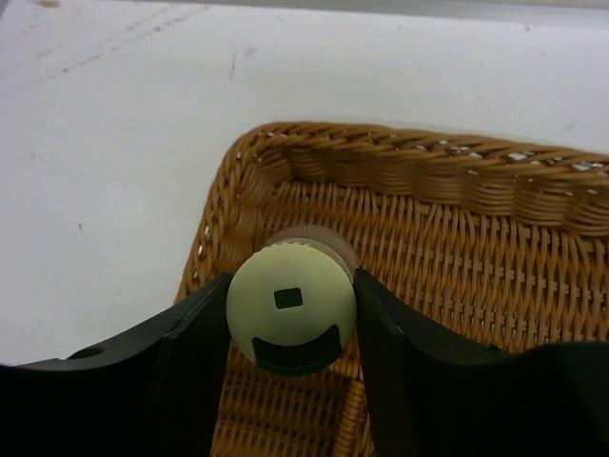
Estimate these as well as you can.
* **range to the yellow-green lid from gripper tips (cm):** 2.2
